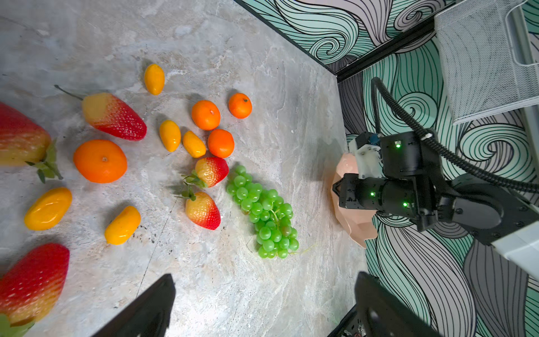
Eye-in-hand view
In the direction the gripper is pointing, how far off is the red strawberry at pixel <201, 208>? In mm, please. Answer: 142 mm.
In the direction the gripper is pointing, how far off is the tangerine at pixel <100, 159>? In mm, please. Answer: 112 mm.
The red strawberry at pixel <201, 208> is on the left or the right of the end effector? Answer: Left.
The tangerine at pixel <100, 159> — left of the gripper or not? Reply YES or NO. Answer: YES.
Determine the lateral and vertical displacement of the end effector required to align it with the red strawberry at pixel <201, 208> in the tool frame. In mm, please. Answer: 85 mm to the left, 66 mm down.
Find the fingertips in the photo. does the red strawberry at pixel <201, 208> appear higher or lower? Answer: Higher.
